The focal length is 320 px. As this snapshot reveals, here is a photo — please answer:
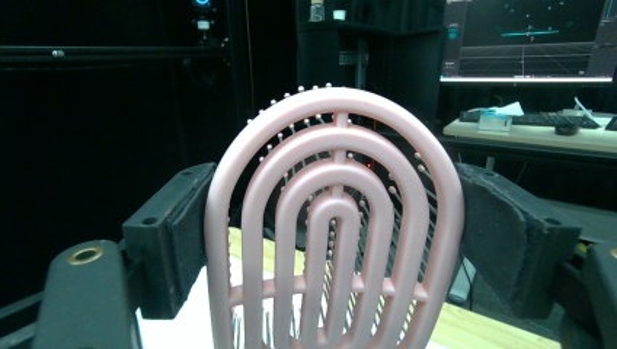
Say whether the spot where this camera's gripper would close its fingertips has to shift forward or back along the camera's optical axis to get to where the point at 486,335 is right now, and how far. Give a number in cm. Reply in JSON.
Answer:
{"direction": "forward", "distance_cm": 28.6}

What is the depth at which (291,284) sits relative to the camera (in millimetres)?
92

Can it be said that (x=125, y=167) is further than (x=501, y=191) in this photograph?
Yes

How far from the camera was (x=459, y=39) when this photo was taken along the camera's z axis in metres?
1.34

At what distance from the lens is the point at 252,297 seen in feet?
0.30

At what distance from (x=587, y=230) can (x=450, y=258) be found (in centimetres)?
171.9

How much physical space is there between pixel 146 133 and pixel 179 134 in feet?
0.51

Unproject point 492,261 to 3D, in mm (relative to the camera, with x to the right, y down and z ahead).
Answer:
(46, 22, 78)

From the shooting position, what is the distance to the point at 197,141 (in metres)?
1.42

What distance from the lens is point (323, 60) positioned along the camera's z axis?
4.882ft

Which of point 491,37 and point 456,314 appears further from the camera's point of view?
point 491,37

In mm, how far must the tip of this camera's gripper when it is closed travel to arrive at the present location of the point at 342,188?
21

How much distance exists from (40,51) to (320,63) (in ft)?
3.41

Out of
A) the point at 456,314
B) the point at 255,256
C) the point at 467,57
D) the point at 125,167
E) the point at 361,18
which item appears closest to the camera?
the point at 255,256

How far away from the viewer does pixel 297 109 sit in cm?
8.4

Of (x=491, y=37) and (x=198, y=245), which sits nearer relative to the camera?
(x=198, y=245)

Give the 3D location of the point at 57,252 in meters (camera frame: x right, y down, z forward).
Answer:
(-0.801, 0.250, 1.005)

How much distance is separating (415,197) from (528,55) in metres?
1.50

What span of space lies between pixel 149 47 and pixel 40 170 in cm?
51.1

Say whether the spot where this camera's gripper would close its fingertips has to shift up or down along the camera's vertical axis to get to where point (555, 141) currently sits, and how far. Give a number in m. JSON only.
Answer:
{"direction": "up", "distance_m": 0.105}

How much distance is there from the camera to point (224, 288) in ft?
0.29

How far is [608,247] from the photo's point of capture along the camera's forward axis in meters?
0.06

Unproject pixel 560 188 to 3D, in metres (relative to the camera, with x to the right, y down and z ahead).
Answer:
(1.194, 0.066, 1.480)

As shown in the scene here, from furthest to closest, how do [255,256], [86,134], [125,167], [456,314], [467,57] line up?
[467,57], [125,167], [86,134], [456,314], [255,256]

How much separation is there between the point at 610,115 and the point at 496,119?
1.823 ft

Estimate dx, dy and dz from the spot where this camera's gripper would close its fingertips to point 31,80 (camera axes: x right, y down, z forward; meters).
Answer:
(-0.756, -0.260, 0.737)

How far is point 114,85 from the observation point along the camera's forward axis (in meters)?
1.04
